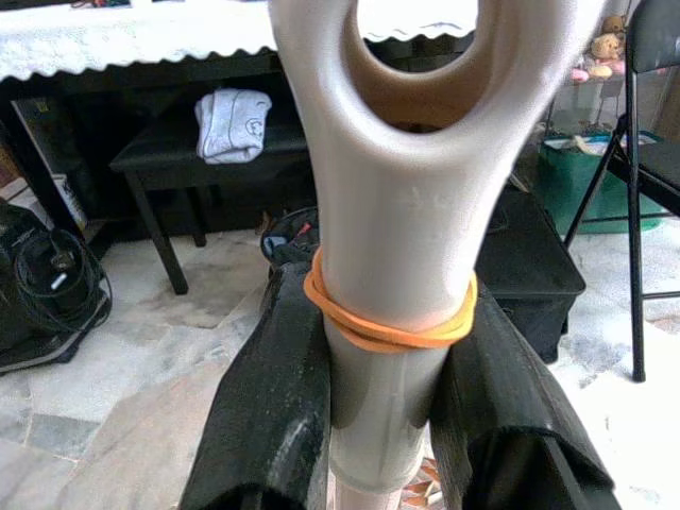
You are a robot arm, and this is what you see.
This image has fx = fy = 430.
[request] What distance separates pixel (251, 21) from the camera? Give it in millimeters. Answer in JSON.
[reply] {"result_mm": 902}
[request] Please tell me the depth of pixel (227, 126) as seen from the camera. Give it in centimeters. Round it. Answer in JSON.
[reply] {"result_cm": 97}
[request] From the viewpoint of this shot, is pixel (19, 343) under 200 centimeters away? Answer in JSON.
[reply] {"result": true}
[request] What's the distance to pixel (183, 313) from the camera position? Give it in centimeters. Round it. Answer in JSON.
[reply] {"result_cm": 120}
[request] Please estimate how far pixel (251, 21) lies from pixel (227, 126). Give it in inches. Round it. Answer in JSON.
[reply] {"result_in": 9}
